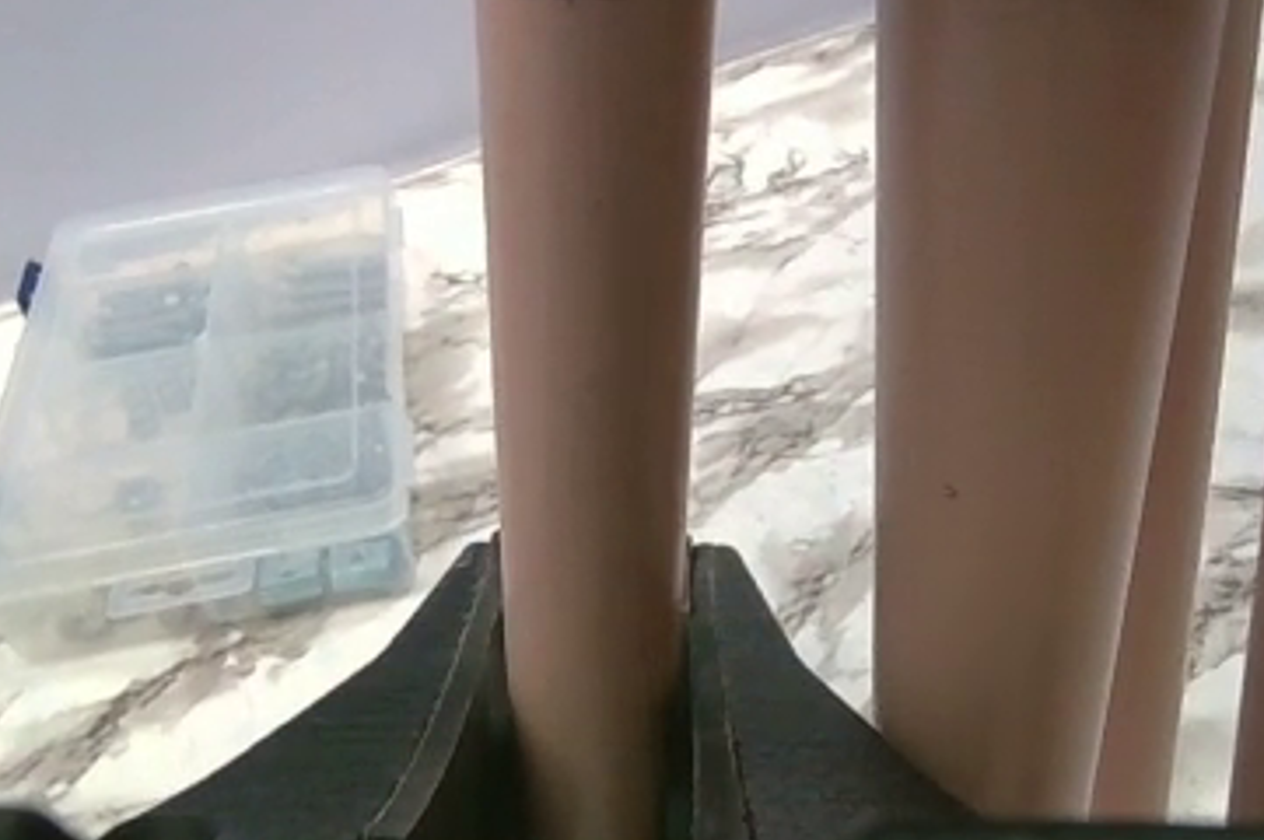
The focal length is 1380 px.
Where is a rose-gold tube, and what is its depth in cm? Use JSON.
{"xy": [1052, 5], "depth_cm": 7.2}
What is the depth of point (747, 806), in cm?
7.8
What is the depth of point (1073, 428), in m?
0.09
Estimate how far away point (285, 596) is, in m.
0.43
